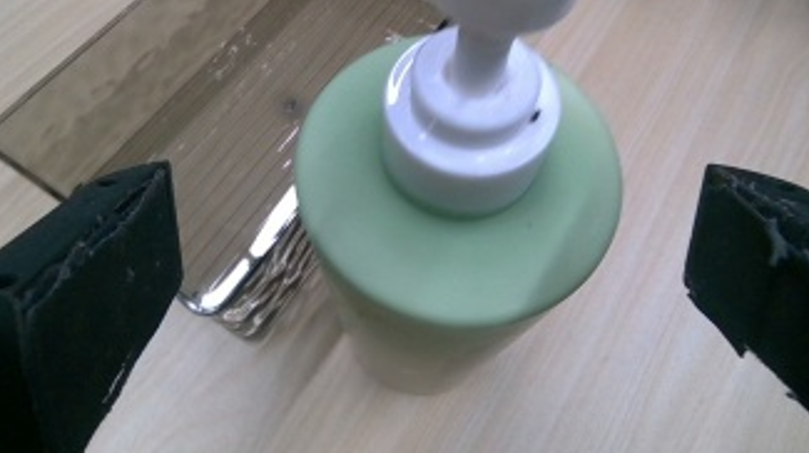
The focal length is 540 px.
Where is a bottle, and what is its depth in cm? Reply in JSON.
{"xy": [459, 172], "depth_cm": 10.2}
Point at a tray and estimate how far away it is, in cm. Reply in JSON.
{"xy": [187, 88], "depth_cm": 36.1}
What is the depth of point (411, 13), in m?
0.389
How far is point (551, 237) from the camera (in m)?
0.119
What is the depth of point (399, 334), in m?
0.134
